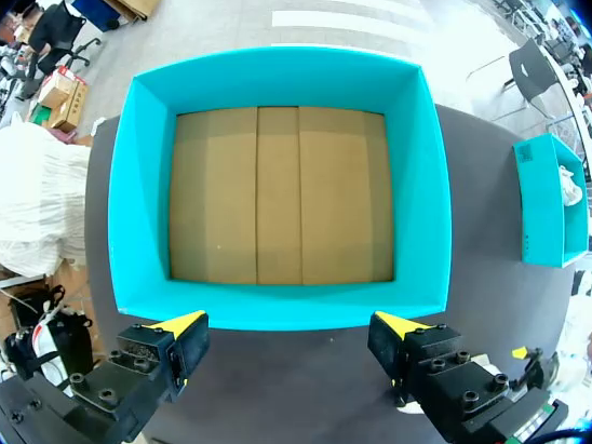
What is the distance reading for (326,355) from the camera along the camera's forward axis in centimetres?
33.5

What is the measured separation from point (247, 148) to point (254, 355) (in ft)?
1.103

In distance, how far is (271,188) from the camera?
33.3 centimetres

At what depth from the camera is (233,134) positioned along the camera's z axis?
332 millimetres

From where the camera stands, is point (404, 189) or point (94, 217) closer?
point (404, 189)

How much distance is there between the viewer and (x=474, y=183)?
0.352 m

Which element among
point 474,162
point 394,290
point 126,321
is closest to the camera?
point 394,290

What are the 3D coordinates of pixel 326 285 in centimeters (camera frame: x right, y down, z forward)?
(4.5, 9.3, 32.4)

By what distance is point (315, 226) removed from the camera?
0.334 meters

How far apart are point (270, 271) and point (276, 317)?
0.399 feet

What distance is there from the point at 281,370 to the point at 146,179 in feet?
1.206

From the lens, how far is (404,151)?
0.948ft

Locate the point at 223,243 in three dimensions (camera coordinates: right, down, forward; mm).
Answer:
(-109, 32, 329)

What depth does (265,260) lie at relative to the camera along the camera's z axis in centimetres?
33.1

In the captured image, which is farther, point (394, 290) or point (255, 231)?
point (255, 231)

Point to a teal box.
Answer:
(545, 205)

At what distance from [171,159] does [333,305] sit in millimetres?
330

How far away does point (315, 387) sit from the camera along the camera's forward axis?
332 mm
